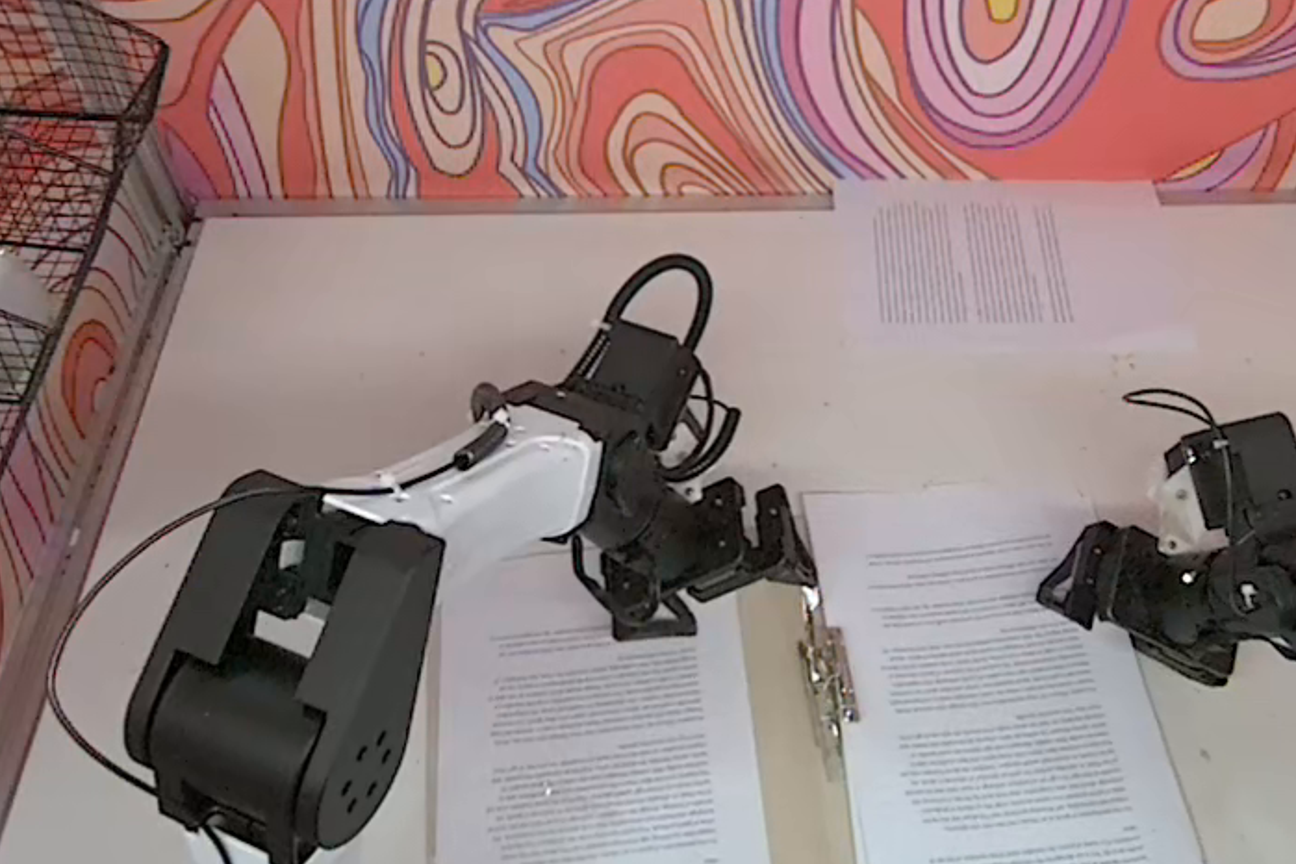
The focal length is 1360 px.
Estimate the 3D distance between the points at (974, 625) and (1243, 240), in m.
0.50
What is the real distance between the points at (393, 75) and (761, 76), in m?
0.32
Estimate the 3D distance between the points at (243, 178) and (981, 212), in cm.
67.9
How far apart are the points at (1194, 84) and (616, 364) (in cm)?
64.0
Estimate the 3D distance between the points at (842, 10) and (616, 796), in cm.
64.5
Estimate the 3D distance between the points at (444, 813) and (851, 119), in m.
0.67
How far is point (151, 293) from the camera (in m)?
1.23
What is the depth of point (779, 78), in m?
1.19
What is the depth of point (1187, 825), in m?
0.88
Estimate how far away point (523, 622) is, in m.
0.97
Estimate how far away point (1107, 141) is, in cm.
123.9
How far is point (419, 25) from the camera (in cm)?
113.0
